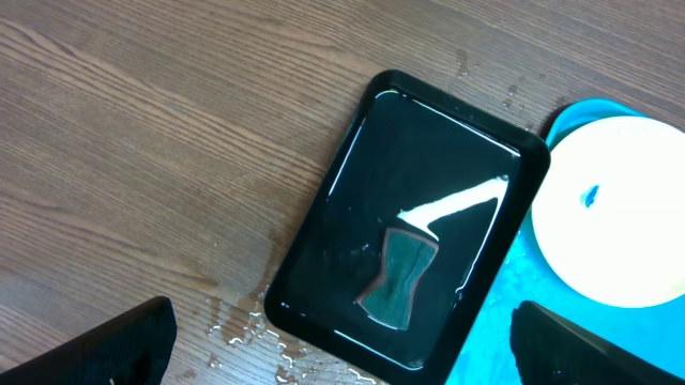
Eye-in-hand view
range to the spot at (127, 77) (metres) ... 0.377
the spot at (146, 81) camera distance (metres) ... 0.376
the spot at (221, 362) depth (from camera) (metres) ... 0.365
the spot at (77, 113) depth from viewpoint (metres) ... 0.378
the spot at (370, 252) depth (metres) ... 0.361
